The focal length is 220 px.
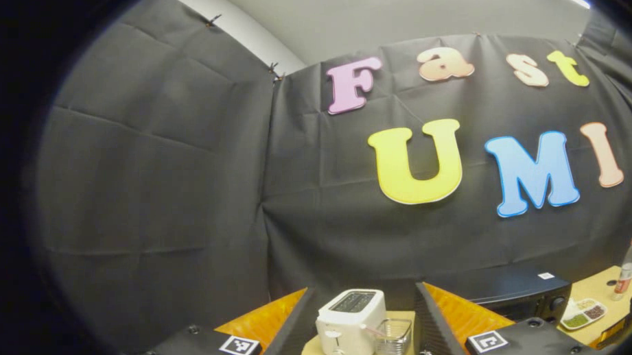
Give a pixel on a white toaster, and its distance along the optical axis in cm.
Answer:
(350, 323), 36.7 cm

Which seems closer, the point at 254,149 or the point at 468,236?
the point at 468,236

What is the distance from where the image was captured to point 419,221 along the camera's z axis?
65.9 centimetres

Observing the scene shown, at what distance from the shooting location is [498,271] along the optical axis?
449 mm

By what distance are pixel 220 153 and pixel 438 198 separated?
882 millimetres

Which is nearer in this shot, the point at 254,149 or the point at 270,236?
the point at 270,236

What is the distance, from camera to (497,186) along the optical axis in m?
0.539

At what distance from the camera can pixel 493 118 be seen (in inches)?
23.67

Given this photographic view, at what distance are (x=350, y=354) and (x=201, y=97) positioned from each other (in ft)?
3.950

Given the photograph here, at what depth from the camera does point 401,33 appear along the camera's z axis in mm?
2030

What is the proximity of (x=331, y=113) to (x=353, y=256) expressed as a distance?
0.747m

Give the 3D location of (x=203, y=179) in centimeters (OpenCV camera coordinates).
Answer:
(-44.9, 0.1, 78.9)

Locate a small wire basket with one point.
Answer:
(395, 338)

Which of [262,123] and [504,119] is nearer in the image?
[504,119]

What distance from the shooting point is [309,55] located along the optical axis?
9.085 ft

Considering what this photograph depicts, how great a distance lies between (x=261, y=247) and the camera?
87.6 cm

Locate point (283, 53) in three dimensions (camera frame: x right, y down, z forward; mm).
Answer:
(-533, -1891, 2507)

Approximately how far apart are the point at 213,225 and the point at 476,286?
37.59 inches

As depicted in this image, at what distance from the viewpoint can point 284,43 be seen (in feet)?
8.456

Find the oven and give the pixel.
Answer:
(517,290)
